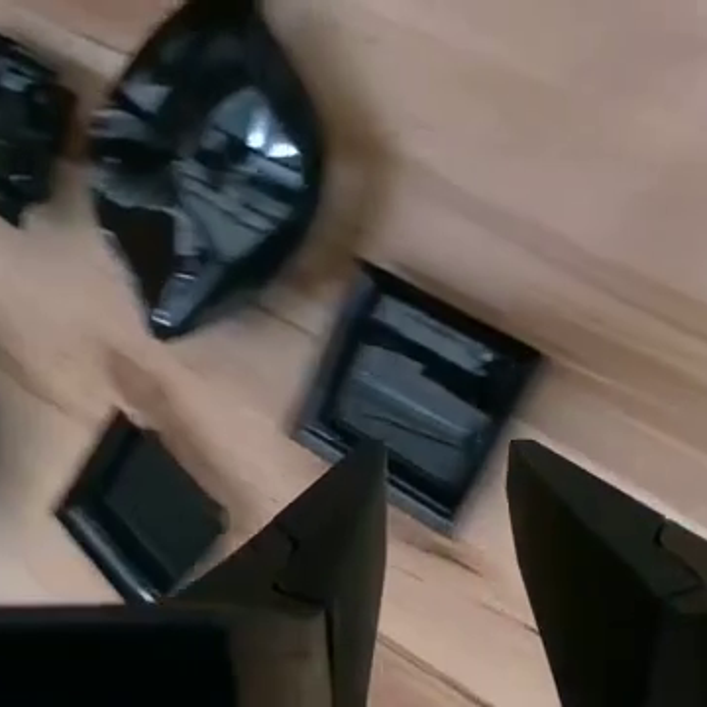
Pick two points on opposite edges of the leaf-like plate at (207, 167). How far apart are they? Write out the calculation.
Actual size ≈ 8.2 cm
Edge pixels: (148, 40), (263, 279)
Size in pixels = √((263 − 148)² + (279 − 40)²) = 265 px
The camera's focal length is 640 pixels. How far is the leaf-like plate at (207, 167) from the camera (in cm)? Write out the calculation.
Depth = focal length × actual size ÷ size in pixels = 640 × 8.2 ÷ 265 = 19.8 cm
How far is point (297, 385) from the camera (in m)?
0.22
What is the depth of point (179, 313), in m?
0.20
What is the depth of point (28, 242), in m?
0.26
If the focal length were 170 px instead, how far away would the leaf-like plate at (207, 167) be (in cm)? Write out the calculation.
Depth = focal length × actual size ÷ size in pixels = 170 × 8.2 ÷ 265 = 5.3 cm
